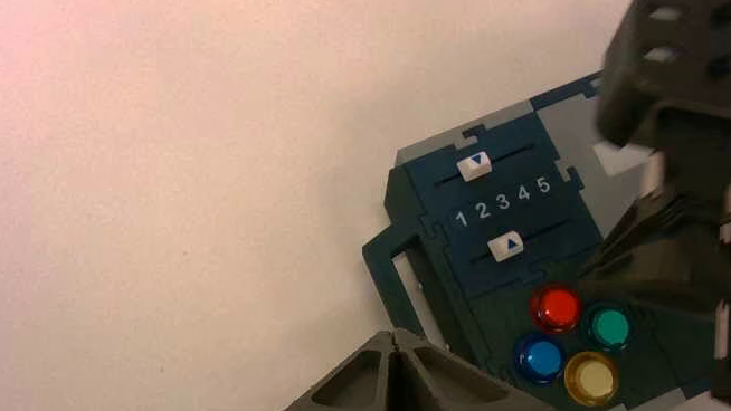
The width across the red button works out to 29mm.
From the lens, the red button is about 297mm away.
